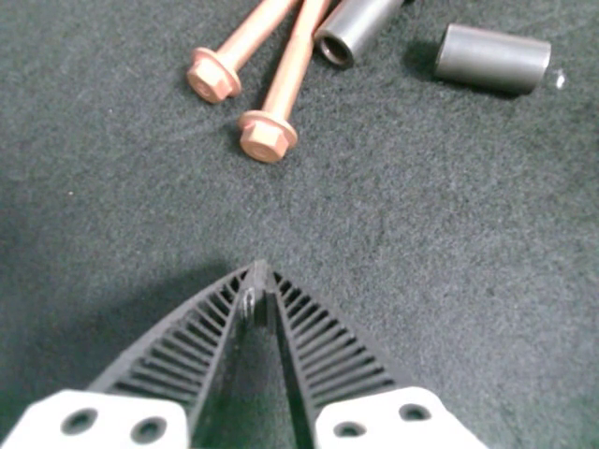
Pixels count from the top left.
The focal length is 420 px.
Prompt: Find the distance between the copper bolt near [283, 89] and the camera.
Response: Estimated at 0.145 metres.

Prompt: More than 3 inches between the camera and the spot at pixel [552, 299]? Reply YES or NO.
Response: YES

